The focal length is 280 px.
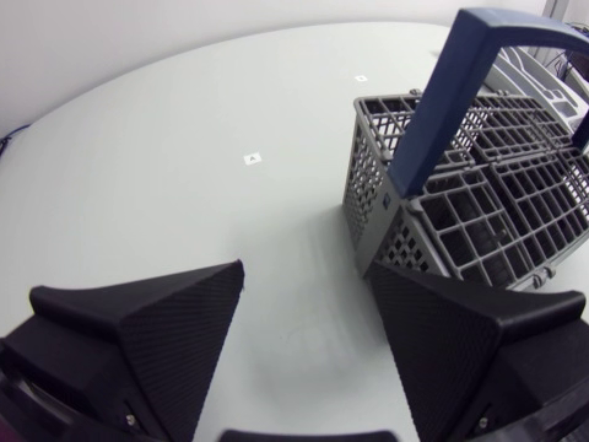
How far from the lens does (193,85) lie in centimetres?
39.3

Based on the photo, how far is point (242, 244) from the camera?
24.8 cm

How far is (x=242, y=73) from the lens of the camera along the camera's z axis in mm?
405

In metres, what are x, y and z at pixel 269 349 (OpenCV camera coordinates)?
(-0.020, 0.100, 0.201)

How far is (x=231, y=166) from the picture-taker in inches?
11.69

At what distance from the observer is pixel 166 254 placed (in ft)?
0.798

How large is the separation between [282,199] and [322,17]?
1.720 ft

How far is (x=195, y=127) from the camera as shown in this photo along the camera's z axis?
0.336m

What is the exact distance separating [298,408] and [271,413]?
0.021m

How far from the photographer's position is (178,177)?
29.1cm

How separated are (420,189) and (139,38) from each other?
0.589 metres

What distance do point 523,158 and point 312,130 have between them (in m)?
0.239

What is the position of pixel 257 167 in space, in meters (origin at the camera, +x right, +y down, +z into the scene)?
(-0.041, -0.057, 0.295)

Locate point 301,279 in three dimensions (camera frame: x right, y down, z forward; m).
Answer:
(0.005, 0.049, 0.230)

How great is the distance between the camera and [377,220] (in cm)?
16.1

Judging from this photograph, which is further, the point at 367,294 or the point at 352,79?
the point at 352,79

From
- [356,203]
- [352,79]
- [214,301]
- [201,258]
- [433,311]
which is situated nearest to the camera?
[433,311]

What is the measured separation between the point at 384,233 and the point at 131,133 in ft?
1.201

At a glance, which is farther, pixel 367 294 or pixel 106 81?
pixel 106 81

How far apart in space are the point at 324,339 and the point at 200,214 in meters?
0.165

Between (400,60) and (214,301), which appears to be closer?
(214,301)

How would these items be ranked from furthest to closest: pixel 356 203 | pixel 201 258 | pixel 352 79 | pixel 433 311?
pixel 352 79
pixel 201 258
pixel 356 203
pixel 433 311

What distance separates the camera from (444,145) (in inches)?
3.85
